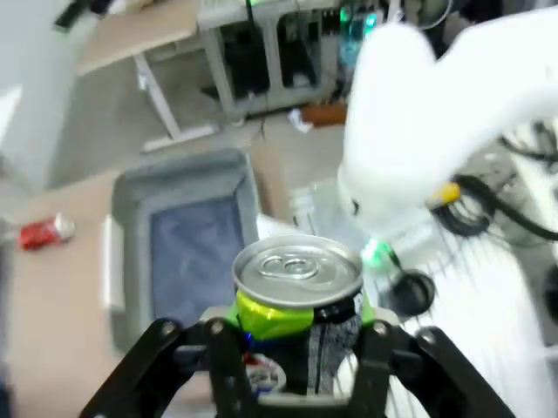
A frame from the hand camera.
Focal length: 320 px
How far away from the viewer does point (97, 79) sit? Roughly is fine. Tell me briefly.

224 cm from the camera.

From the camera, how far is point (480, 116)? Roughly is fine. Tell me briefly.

That's 24 cm.

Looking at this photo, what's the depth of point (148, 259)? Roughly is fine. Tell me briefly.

49 cm.

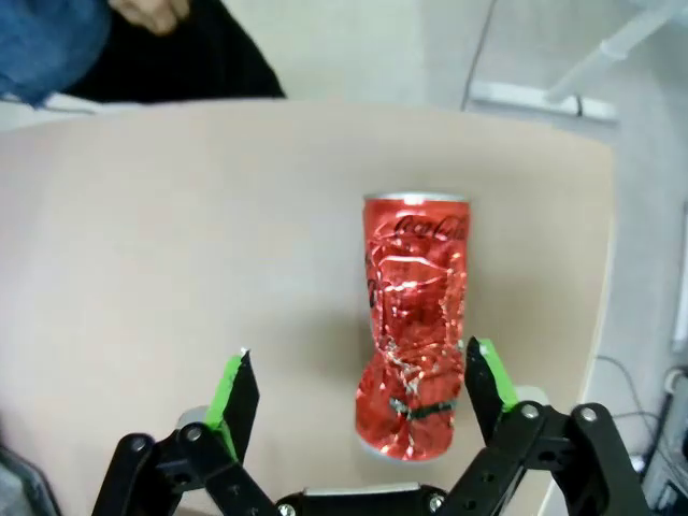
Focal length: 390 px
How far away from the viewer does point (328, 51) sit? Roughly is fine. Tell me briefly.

105 cm from the camera.

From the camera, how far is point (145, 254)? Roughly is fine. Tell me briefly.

That's 23 cm.

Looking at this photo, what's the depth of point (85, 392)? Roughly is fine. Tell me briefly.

25 cm.

